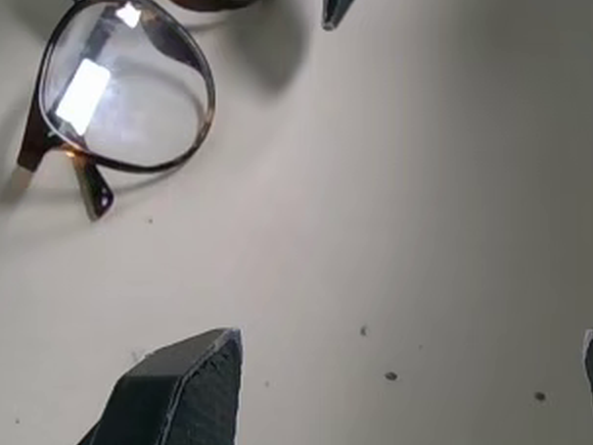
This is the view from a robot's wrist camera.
> How far from the camera would you say pixel (x=200, y=347) is in inches? Leave out the unit.
3.8
> Which is the far one, pixel (x=437, y=118) or pixel (x=411, y=365)?
pixel (x=437, y=118)
> Range to pixel (x=124, y=316) in inches? Leave out the unit.
7.3
> Work out how far pixel (x=22, y=98) is from the camera's viewpoint. Give it in inches. Leave out the unit.
8.9
> What is the true 3D distance from pixel (x=42, y=116) to pixel (x=411, y=365) in inches? Leave out the unit.
4.3
